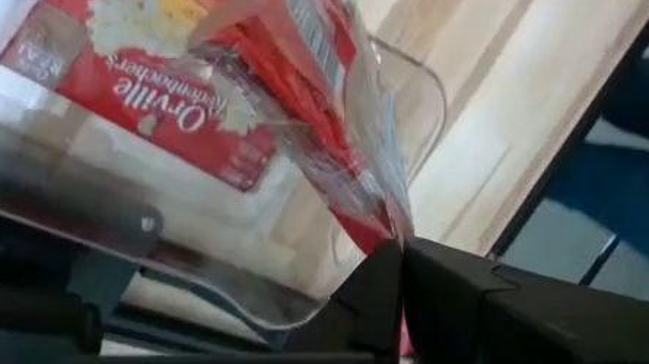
need distance pixel x=525, y=172 to pixel x=270, y=191
Report lengths in inches.

Around 9.9 in.

How far from the camera would you say pixel x=444, y=123 is? Report lengths in inches.

Around 15.3 in.

Estimate the camera's range to pixel x=525, y=172. Report lengths in inches.

Around 17.5 in.

